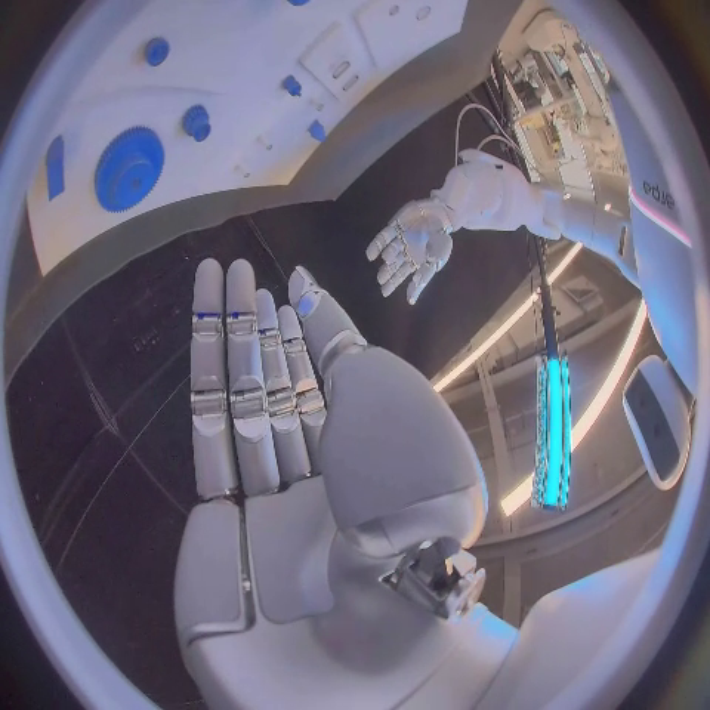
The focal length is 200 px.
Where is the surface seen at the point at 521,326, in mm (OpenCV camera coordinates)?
(2858, -371, 2561)

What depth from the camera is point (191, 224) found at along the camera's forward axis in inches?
8.41

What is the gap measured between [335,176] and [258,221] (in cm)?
38.3

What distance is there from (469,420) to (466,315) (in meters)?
1.944

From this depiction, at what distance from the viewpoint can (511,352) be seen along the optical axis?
274.4 cm

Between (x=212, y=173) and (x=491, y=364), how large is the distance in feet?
12.384

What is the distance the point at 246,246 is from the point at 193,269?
0.224m

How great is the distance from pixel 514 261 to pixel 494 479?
2.207 meters

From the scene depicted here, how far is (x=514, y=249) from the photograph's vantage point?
1.034m

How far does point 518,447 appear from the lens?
2.081 meters

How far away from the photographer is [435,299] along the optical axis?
44.40 inches

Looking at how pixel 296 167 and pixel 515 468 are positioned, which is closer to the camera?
pixel 296 167

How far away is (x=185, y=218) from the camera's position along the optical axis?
0.192 m

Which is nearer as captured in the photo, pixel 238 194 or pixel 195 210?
pixel 195 210

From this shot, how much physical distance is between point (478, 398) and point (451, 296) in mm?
2151

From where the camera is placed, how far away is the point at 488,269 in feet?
3.545

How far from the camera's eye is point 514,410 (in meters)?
2.166

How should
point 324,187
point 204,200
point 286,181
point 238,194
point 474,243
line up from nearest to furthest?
point 204,200
point 238,194
point 286,181
point 324,187
point 474,243

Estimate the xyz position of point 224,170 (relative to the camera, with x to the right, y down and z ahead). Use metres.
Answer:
(-0.156, -0.185, 0.182)

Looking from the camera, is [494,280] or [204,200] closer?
[204,200]

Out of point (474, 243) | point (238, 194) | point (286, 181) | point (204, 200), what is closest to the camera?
point (204, 200)

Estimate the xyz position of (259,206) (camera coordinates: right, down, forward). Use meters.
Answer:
(-0.180, -0.240, 0.340)

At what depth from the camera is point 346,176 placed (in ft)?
1.831
